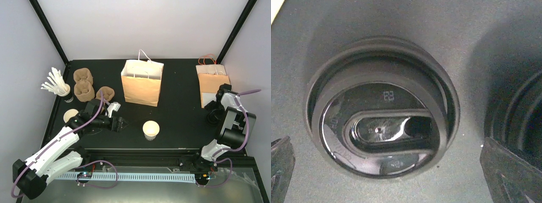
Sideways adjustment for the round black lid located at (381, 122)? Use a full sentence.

The side offset from the fingertips to the round black lid located at (381, 122) works out to 0.3 cm left.

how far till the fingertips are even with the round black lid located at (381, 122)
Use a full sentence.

The along-axis distance from the fingertips to the round black lid located at (381, 122) works out to 1.6 cm.

